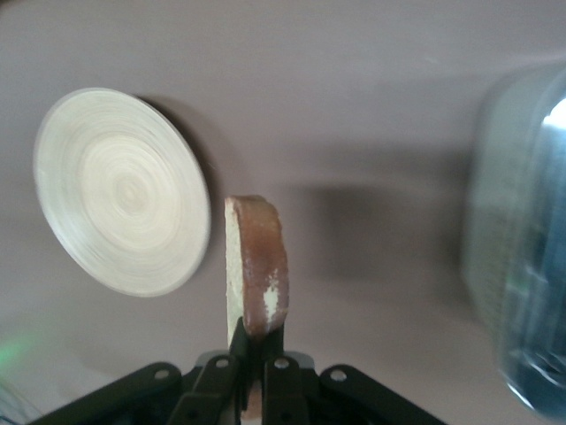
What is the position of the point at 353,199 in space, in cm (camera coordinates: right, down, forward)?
(8.4, -1.7, 42.1)

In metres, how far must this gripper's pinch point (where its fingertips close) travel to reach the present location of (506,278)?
0.179

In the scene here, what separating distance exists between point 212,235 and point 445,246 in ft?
1.024

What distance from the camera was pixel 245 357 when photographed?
0.128 m

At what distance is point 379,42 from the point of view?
1.192ft

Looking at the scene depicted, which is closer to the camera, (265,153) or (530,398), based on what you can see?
(530,398)

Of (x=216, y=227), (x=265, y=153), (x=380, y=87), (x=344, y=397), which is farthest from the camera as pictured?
(x=216, y=227)

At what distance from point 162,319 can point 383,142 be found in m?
0.458

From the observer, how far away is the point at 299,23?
1.256ft

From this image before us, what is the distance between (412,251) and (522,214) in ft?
0.665

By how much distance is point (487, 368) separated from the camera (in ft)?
1.405

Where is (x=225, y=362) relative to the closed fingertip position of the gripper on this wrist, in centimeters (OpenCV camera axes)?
(-1.0, -0.8, -4.6)

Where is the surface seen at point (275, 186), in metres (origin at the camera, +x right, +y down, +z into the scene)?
(-0.013, -0.036, 0.449)

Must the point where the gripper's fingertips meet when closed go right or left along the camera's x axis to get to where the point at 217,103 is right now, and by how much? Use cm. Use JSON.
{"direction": "left", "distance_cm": 7.6}

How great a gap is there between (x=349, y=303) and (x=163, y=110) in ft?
1.204

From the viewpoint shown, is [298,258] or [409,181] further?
[298,258]

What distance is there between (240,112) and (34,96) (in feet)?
1.161

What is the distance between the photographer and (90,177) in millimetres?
523

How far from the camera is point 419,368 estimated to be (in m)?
0.458

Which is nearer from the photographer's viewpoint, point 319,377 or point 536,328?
point 319,377

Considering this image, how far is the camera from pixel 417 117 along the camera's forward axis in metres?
0.373

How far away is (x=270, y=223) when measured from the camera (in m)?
0.144

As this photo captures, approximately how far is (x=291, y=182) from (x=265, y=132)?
0.234ft

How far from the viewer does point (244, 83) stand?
42.2 centimetres

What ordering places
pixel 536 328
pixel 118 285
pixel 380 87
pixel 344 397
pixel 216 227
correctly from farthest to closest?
pixel 118 285 > pixel 216 227 > pixel 380 87 > pixel 536 328 > pixel 344 397

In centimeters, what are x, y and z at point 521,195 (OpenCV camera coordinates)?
(15.5, -1.2, 22.3)

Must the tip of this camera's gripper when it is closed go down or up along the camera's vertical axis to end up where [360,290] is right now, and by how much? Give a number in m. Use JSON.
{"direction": "down", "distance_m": 0.042}
